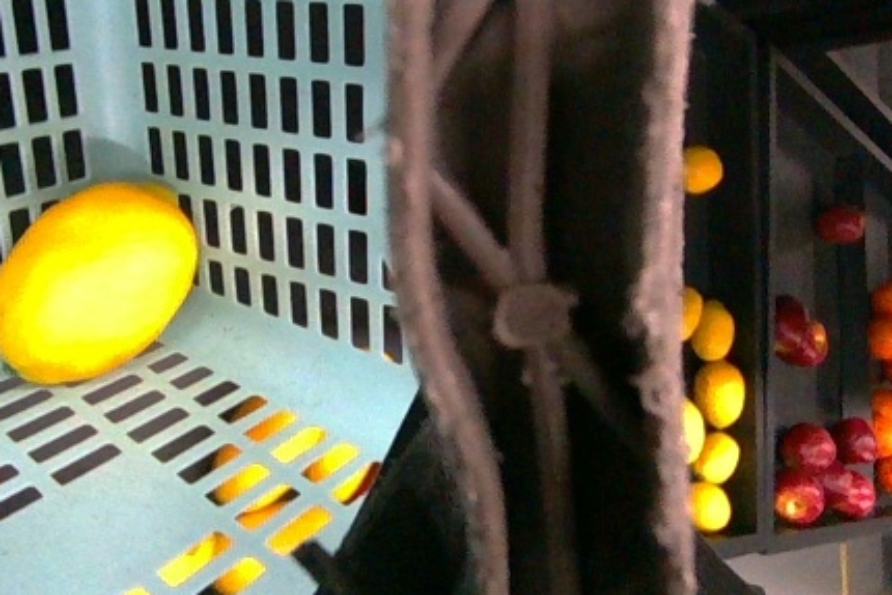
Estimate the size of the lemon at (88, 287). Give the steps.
Physical size ~ 8.3 cm
Endpoints: (11, 365), (177, 199)
Apparent size = sqrt((177 - 11)**2 + (365 - 199)**2) = 235 px
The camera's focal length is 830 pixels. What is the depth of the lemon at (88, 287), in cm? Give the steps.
Distance from the camera = focal length * physical size / apparent size = 830 * 8.3 / 235 = 29.3 cm
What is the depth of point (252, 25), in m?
0.28
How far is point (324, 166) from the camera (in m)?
0.28
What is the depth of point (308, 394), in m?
0.30
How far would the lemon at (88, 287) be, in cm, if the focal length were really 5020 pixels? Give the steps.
Distance from the camera = focal length * physical size / apparent size = 5020 * 8.3 / 235 = 177.3 cm
